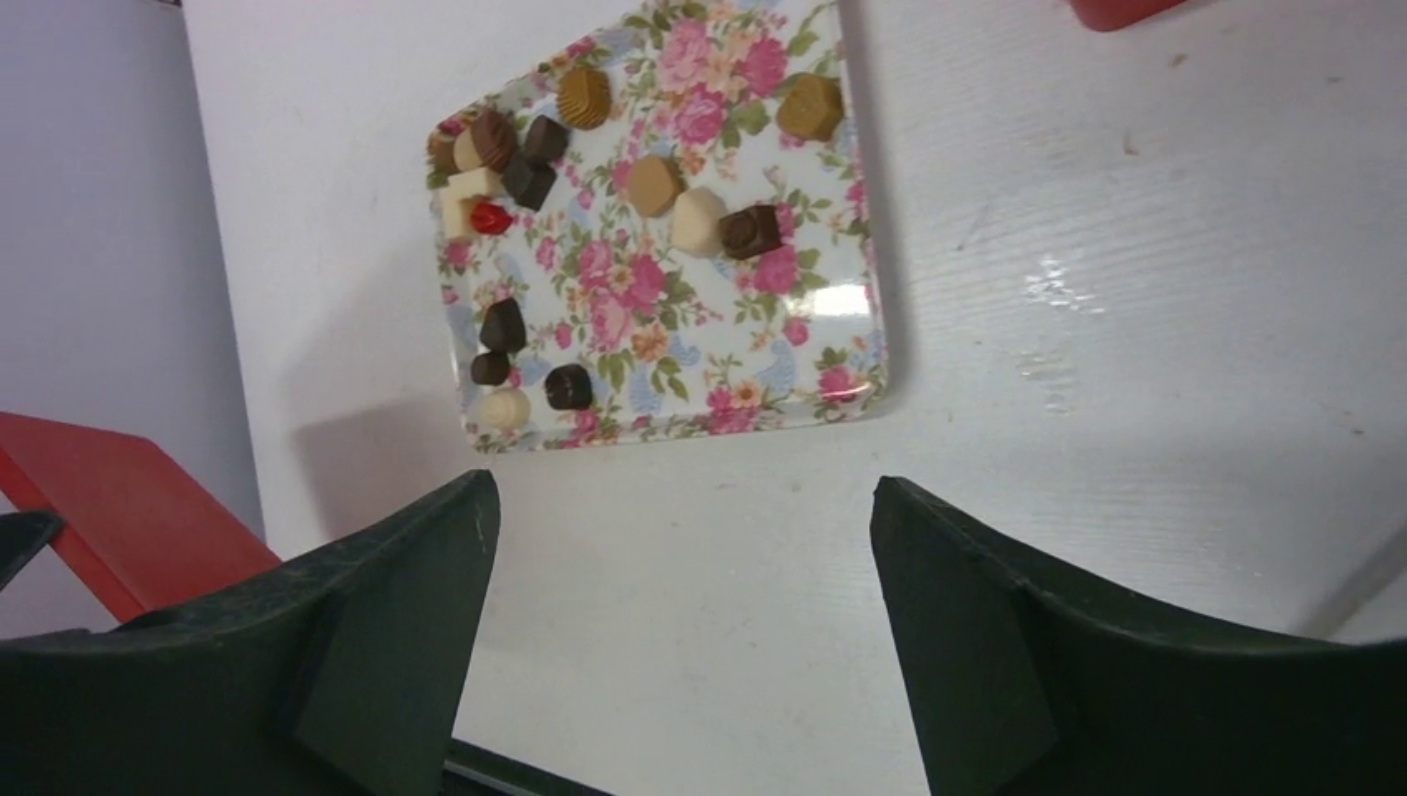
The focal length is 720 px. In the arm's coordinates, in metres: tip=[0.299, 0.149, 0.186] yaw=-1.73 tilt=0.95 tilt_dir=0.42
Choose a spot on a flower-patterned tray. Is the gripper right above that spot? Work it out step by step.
Flower-patterned tray: pixel (725, 347)
Where the gripper would land: (961, 399)
Gap right in the picture ≈ -0.115 m
Gap up in the picture ≈ 0.017 m
Picture right, in the arm's axes = (cos(yaw), sin(yaw)) = (cos(-1.73), sin(-1.73)) = (-0.159, -0.987)
Picture up, in the arm's axes = (-sin(yaw), cos(yaw)) = (0.987, -0.159)
Move = gap right * picture right + gap up * picture up = -0.115 * (-0.159, -0.987) + 0.017 * (0.987, -0.159) = (0.035, 0.111) m
Target = tip + move = (0.299, 0.149) + (0.035, 0.111) = (0.334, 0.260) m
Distance to move = sqrt(0.035^2 + 0.111^2) = 0.116 m
Lined up (within 0.02 m)? 0.116 >= 0.02, so no
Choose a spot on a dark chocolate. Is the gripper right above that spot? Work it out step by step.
Dark chocolate: pixel (569, 380)
Where the gripper would land: (961, 399)
Gap right in the picture ≈ -0.212 m
Gap up in the picture ≈ -0.005 m, after correcting for the viewing angle (in raw pixels, the point is above the landing spot)
Picture right, in the arm's axes = (cos(yaw), sin(yaw)) = (cos(-1.73), sin(-1.73)) = (-0.159, -0.987)
Picture up, in the arm's axes = (-sin(yaw), cos(yaw)) = (0.987, -0.159)
Move = gap right * picture right + gap up * picture up = -0.212 * (-0.159, -0.987) + (-0.005) * (0.987, -0.159) = (0.029, 0.210) m
Target = tip + move = (0.299, 0.149) + (0.029, 0.210) = (0.328, 0.359) m
Distance to move = sqrt(0.029^2 + 0.210^2) = 0.212 m
Lined up (within 0.02 m)? 0.212 >= 0.02, so no
